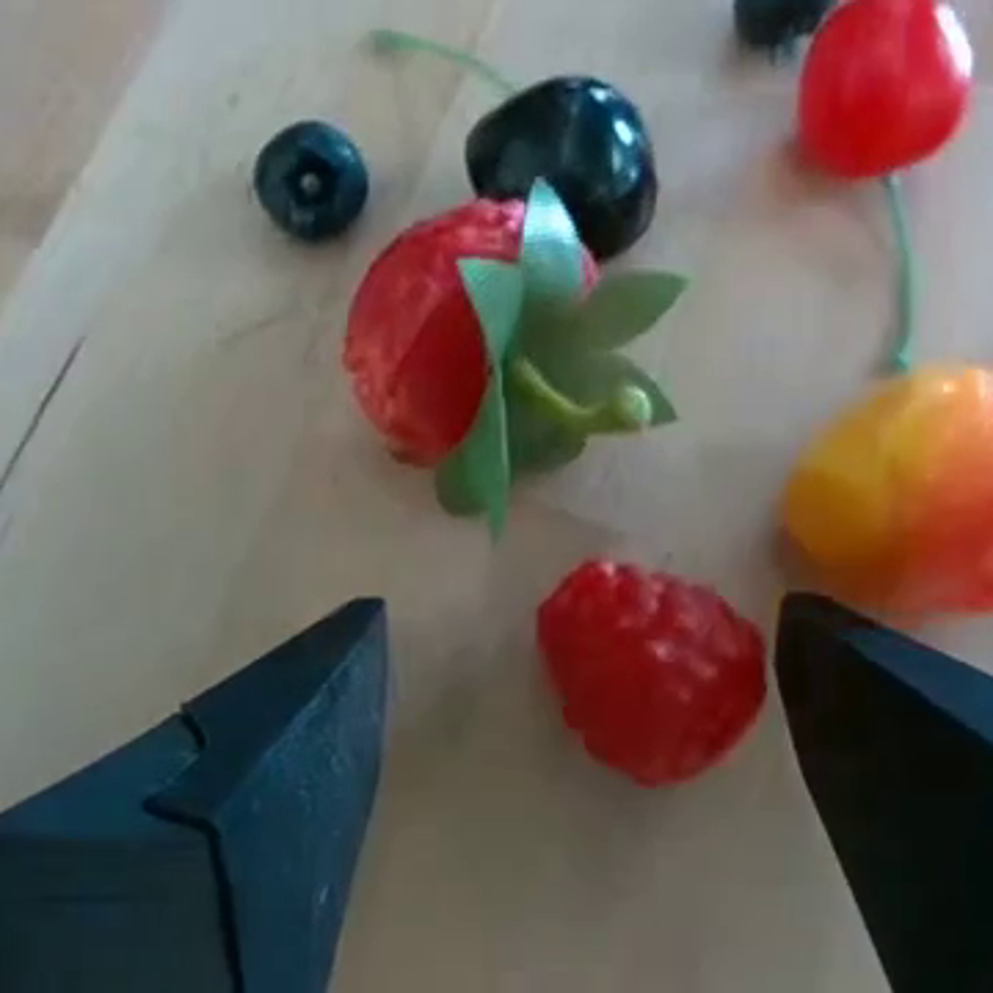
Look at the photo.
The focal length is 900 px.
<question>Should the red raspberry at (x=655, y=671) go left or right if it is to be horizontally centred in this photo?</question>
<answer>left</answer>
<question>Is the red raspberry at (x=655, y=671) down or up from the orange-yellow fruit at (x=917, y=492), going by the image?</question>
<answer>down</answer>
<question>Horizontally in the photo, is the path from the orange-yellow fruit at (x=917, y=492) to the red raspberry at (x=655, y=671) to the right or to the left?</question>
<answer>left</answer>
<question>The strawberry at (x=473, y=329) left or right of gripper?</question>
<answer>left</answer>
